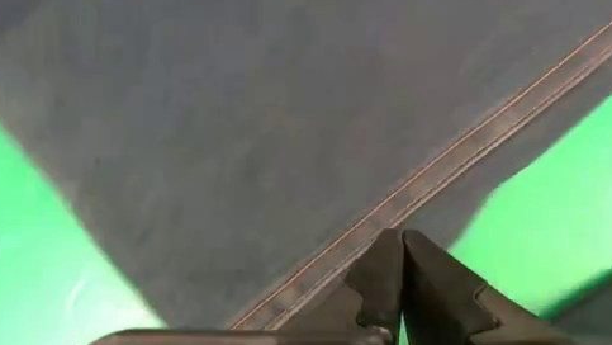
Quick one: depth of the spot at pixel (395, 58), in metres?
0.178 metres.

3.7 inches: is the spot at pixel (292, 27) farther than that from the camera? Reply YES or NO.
YES.

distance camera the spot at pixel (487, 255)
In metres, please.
0.170 metres.

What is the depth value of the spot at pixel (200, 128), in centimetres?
17.5 centimetres.

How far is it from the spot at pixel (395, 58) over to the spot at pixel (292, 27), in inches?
1.8 inches.

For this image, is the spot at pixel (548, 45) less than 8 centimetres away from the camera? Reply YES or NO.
NO.

